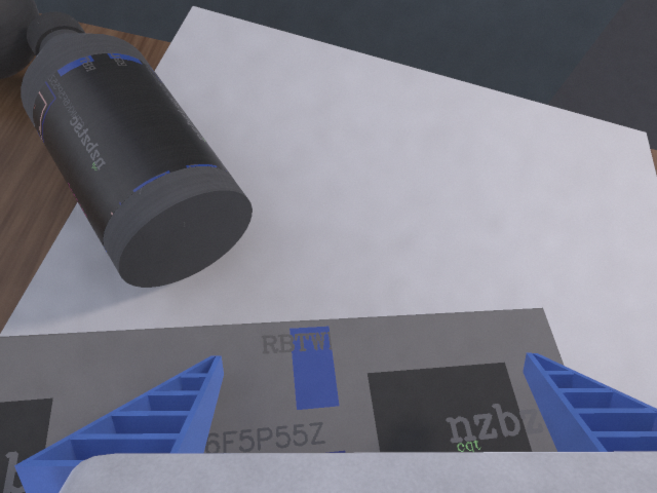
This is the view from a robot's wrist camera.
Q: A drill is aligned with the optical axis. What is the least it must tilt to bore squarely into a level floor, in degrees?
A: 32
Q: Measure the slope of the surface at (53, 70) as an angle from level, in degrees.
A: 29
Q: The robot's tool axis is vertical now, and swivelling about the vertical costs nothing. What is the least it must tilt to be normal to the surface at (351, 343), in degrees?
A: 0
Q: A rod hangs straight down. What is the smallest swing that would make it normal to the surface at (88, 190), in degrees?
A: 58
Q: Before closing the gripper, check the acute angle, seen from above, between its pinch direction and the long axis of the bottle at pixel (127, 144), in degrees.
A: 54
